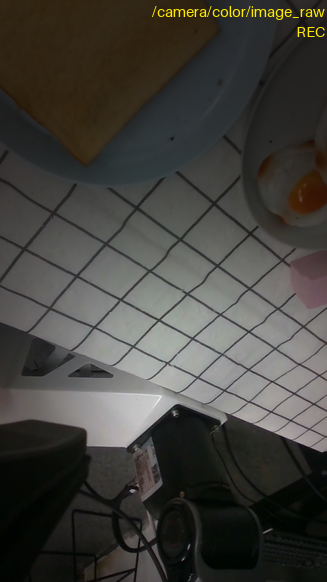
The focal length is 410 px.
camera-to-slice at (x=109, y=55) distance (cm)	23.0
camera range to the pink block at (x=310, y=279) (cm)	36.9
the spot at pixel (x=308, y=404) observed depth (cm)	55.8
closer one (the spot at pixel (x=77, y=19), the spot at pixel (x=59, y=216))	spot at pixel (x=77, y=19)
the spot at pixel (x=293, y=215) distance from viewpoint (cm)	35.2
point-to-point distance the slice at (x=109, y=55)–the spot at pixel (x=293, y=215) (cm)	20.0
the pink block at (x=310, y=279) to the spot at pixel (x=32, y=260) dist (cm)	24.2
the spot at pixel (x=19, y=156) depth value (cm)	25.9
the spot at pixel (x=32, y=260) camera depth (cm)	33.0
